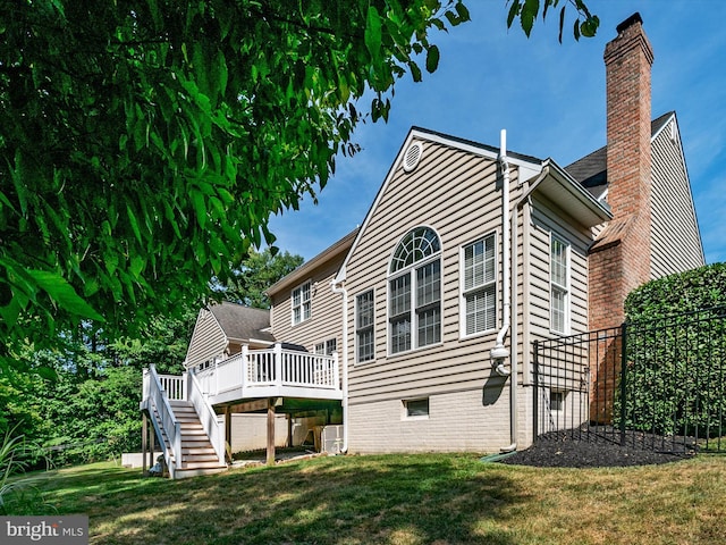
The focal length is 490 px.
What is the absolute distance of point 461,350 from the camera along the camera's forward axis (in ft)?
30.3

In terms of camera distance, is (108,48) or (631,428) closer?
(108,48)

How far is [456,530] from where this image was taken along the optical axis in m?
4.36

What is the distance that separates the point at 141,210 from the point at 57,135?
1.65 feet

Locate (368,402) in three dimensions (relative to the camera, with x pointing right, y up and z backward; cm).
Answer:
(12, -313, -1181)

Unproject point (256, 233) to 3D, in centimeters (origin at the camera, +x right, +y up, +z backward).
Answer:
(-74, 27, -342)

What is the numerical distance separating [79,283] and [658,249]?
11648mm

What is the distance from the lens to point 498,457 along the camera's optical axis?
7.52m

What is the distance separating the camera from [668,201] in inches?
471

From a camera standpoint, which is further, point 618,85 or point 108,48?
point 618,85

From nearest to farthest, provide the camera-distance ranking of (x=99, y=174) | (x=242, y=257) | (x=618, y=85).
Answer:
(x=99, y=174) < (x=242, y=257) < (x=618, y=85)

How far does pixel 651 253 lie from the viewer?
416 inches

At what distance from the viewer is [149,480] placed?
10.7 m

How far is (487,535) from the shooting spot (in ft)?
13.7

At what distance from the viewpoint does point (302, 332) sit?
1711cm

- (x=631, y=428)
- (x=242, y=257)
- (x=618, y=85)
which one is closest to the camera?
(x=242, y=257)

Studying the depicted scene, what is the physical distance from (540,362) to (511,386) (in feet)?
2.15

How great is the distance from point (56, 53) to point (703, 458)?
7290mm

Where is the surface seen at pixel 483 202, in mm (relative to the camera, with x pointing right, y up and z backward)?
(2277, 1315, -9242)

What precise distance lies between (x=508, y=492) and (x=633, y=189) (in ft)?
23.4

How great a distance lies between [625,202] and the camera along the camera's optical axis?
988 cm

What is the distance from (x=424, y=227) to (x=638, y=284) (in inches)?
172

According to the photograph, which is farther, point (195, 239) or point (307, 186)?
point (307, 186)
